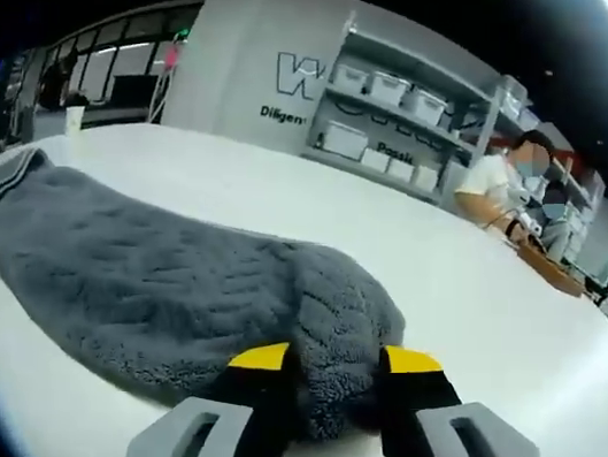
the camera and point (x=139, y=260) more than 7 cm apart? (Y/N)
Y
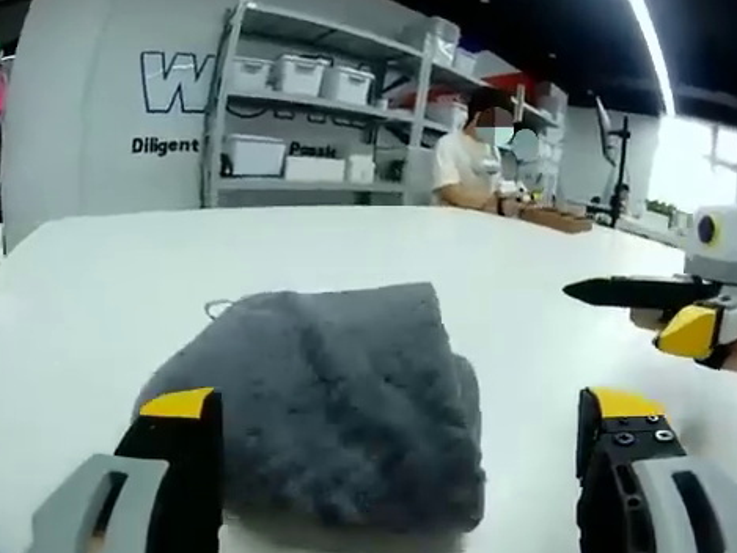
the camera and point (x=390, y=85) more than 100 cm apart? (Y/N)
Y
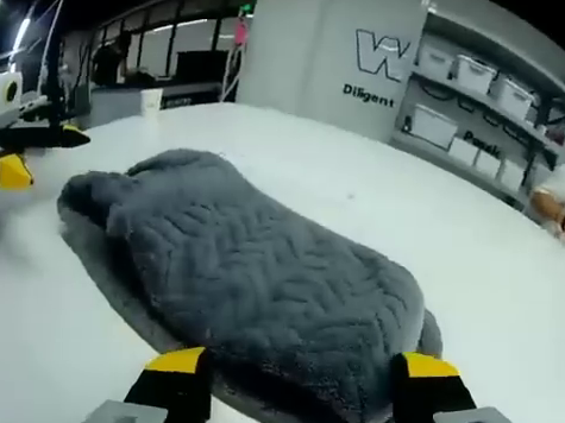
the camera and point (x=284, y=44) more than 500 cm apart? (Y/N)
N
